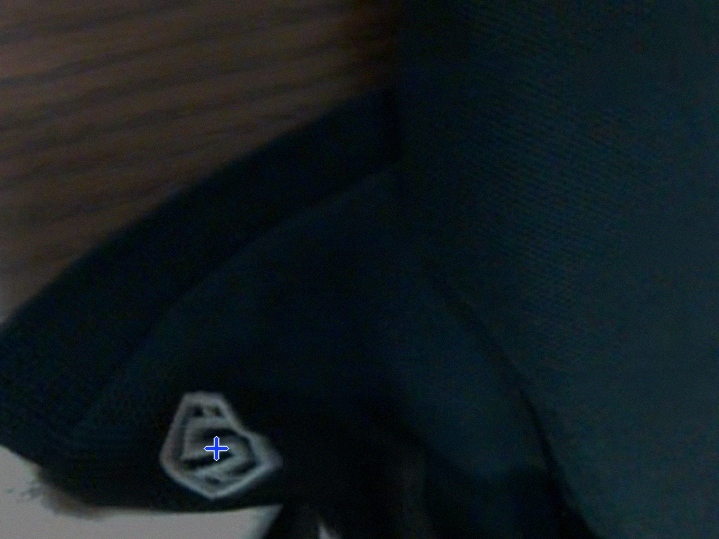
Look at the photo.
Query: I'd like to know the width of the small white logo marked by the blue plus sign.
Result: 1.9 cm
